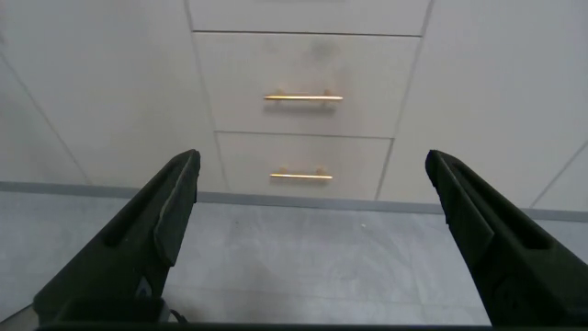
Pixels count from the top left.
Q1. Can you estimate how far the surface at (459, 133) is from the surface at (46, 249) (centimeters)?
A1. Straight line: 109.9 cm.

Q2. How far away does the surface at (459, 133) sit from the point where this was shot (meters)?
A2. About 0.694 m from the camera.

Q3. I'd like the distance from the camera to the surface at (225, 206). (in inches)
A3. The camera is 34.9 in from the surface at (225, 206).

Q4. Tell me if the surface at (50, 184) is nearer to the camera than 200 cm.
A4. yep

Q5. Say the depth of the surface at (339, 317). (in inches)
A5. Maybe 26.2 in.

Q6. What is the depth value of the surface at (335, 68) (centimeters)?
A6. About 59.4 cm from the camera.

